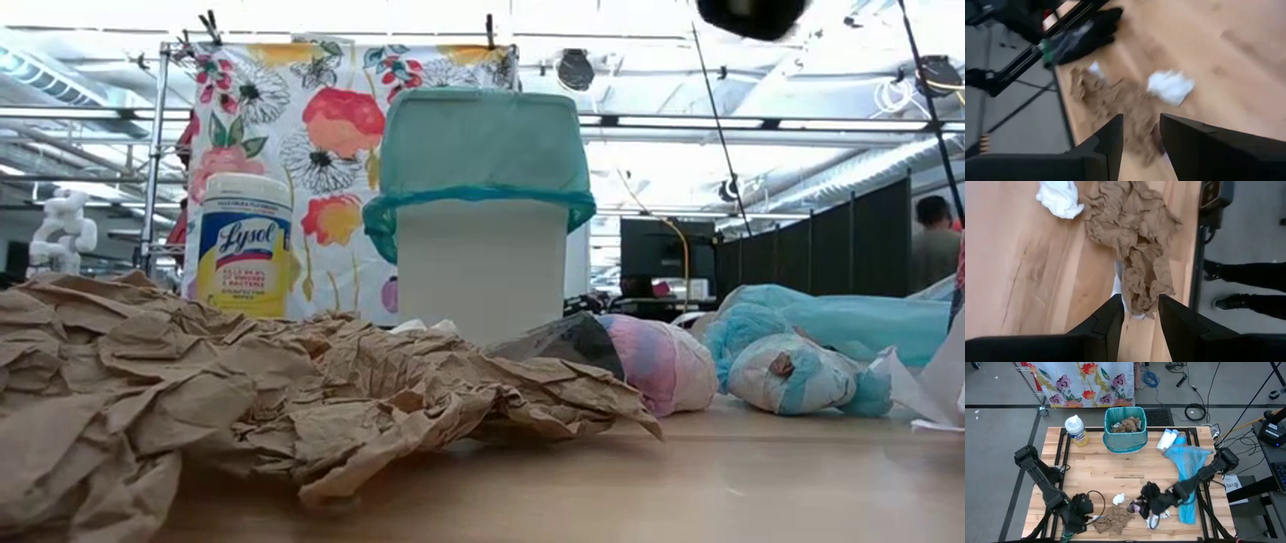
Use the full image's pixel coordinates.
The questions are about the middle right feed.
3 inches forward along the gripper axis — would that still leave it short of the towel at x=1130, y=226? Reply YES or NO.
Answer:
YES
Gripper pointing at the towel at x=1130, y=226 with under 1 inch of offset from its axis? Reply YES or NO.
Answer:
NO
